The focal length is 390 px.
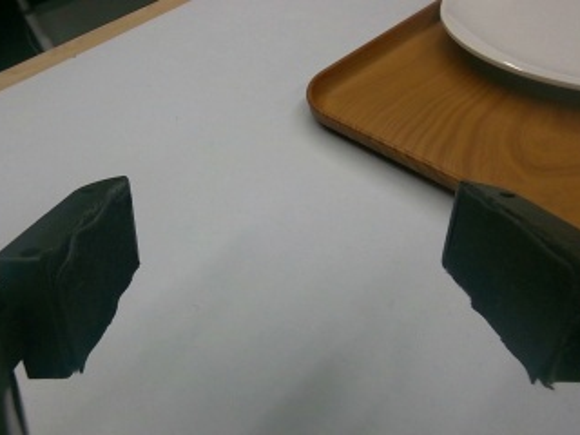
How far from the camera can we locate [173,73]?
0.300 meters

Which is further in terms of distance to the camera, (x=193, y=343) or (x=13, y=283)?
(x=193, y=343)

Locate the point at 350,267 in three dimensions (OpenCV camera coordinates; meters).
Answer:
(0.025, 0.021, 0.168)

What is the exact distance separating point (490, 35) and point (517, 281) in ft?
0.797

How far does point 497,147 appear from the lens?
0.657 ft

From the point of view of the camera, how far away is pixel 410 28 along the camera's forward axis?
284 mm

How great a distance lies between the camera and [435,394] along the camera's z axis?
0.131 m

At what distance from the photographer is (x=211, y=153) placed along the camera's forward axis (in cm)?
22.8

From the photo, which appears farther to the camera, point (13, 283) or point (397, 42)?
point (397, 42)

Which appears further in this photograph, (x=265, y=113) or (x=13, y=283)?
(x=265, y=113)

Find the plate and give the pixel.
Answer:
(548, 42)

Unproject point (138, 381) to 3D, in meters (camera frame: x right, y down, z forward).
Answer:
(-0.056, 0.061, 0.141)

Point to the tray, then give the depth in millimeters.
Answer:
(423, 136), 212 millimeters

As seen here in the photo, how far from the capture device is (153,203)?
0.677 feet

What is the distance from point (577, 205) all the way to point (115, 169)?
233mm

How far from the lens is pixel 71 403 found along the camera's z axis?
0.137 meters

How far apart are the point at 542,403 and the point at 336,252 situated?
0.086m

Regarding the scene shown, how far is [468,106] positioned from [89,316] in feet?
0.723

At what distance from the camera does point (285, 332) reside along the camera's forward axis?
15.0cm
